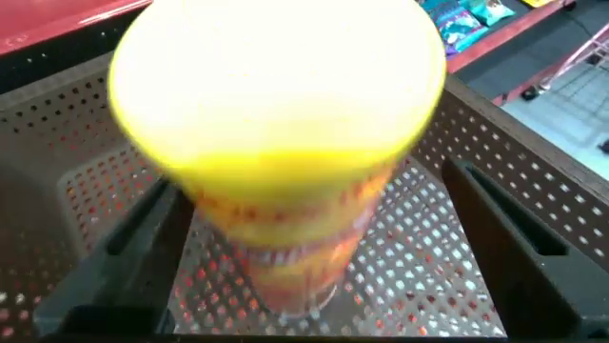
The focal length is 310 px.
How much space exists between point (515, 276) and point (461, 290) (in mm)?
201

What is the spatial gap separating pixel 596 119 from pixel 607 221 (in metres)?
2.002

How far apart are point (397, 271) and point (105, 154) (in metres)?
0.308

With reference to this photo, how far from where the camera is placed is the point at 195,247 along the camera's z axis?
0.276 m

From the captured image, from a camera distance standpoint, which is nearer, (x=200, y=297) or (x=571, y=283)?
(x=571, y=283)

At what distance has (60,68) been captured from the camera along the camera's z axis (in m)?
0.287

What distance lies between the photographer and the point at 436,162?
302 millimetres

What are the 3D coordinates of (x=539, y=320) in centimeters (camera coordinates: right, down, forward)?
(5.6, 3.5, 7.3)

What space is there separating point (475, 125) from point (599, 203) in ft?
0.314

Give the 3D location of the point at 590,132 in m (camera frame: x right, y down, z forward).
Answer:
(1.494, -0.199, 1.604)

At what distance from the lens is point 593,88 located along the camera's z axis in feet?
5.788

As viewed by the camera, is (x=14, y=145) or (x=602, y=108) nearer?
(x=14, y=145)

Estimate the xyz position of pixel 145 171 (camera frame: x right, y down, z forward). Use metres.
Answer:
(-0.161, 0.001, 0.314)

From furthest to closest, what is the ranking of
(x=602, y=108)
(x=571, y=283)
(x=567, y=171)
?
(x=602, y=108), (x=567, y=171), (x=571, y=283)

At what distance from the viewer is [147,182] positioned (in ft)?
1.011

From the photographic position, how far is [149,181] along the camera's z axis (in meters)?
0.309

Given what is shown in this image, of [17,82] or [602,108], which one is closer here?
[17,82]

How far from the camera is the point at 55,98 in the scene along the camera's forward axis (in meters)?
0.273

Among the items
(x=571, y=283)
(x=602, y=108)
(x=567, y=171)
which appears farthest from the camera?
(x=602, y=108)

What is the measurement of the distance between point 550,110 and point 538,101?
3.19 inches

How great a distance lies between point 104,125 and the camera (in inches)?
12.16

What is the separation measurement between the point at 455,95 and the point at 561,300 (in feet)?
0.746

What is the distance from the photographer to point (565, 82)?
1787 mm
